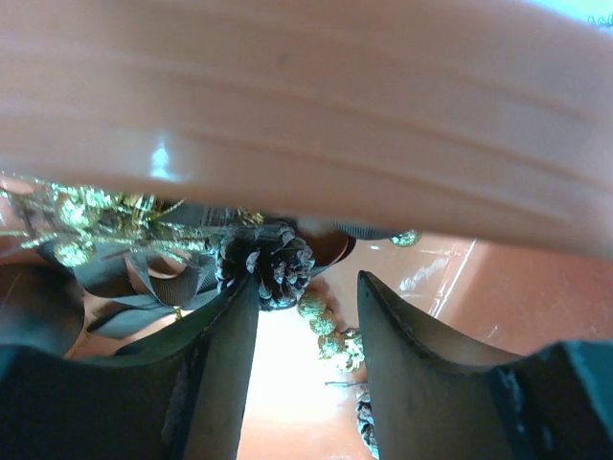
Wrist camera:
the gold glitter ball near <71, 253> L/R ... left
